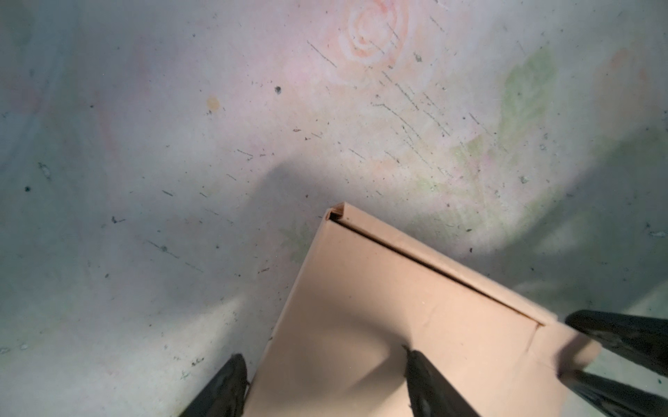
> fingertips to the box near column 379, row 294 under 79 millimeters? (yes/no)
yes
